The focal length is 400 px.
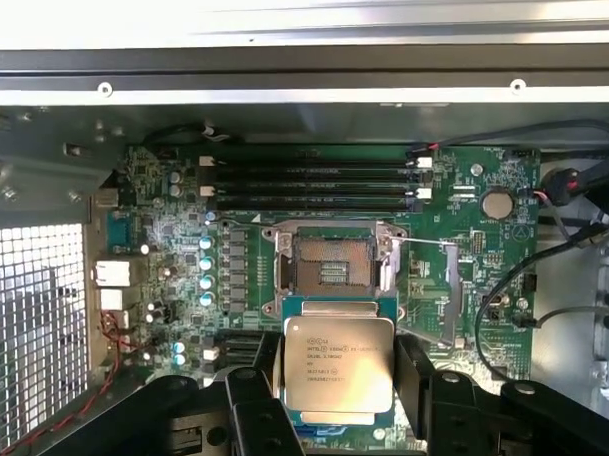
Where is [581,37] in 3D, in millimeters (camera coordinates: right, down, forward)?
(88, -61, 124)

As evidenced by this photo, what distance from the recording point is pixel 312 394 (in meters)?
0.139

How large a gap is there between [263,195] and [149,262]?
0.333 ft

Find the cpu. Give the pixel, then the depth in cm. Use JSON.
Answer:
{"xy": [338, 365], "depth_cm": 13.9}

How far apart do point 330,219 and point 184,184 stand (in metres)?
0.111

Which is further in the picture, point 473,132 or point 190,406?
point 473,132

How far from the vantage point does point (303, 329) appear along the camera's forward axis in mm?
141

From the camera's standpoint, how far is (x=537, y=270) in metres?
0.292

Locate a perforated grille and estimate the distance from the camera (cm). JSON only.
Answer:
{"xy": [38, 311], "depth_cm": 21.7}

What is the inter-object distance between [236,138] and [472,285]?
0.200 metres

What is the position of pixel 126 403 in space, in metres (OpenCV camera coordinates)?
(-0.042, 0.041, 0.091)

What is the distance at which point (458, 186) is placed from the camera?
0.281 metres

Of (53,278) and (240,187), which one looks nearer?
(53,278)

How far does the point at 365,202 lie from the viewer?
0.930ft

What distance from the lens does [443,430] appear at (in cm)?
7.9

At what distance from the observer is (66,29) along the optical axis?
0.135 metres

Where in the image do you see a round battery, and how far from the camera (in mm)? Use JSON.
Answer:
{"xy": [498, 203], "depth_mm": 274}

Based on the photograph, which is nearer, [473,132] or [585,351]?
[473,132]

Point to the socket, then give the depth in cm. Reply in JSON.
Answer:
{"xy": [336, 260], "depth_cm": 28.2}

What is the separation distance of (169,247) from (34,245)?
0.095 m

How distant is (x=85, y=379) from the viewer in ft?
0.855

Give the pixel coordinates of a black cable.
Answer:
(508, 280)
